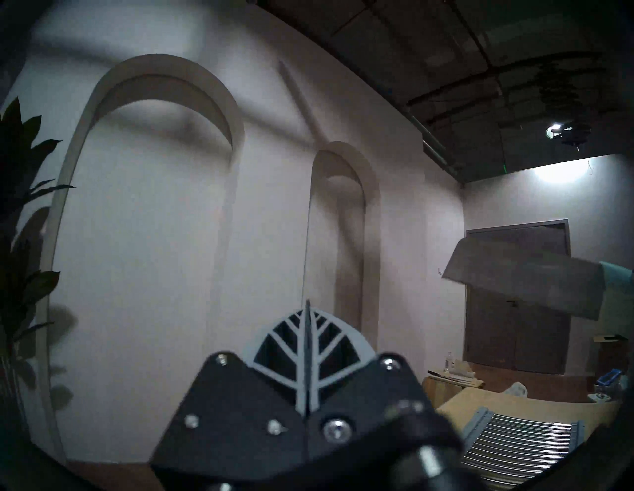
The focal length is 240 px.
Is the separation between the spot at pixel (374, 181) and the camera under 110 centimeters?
No
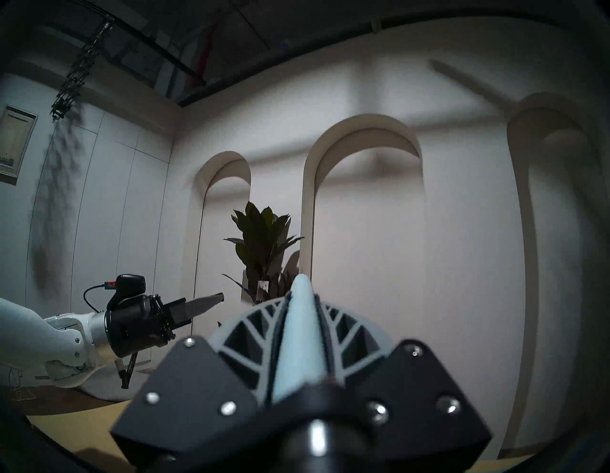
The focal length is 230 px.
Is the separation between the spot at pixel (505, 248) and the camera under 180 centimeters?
Yes
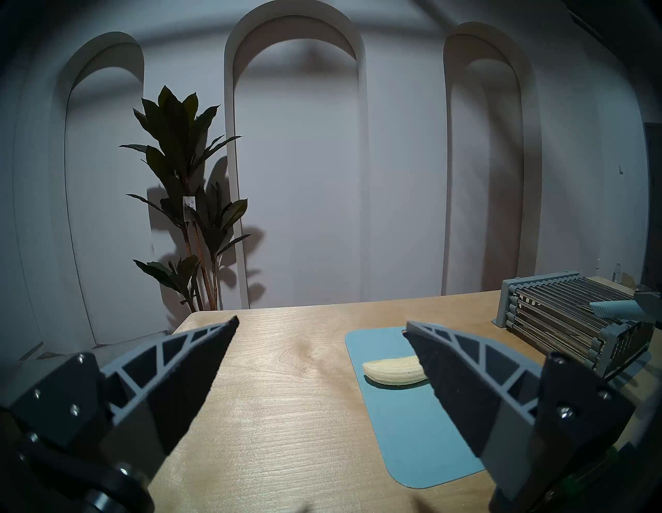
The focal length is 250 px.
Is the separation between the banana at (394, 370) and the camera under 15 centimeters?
No
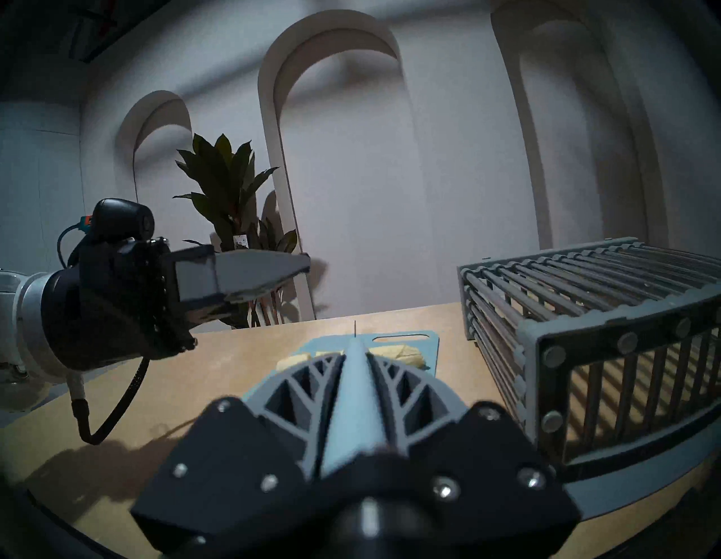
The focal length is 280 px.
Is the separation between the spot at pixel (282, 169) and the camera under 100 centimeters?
No
